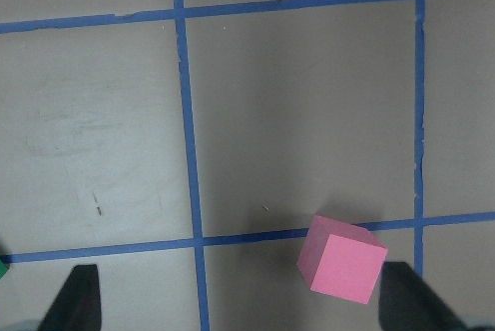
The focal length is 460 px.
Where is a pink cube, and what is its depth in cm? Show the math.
Location: (342, 255)
Opposite edges: (330, 294), (353, 225)
Apparent size = √((353 - 330)² + (294 - 225)²) = 73 px
Actual size ≈ 7.6 cm
Distance = focal length · actual size / apparent size = 460 · 7.6 / 73 = 47.9 cm
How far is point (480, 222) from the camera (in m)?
0.497
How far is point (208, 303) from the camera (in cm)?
51.2
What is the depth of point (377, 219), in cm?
49.5
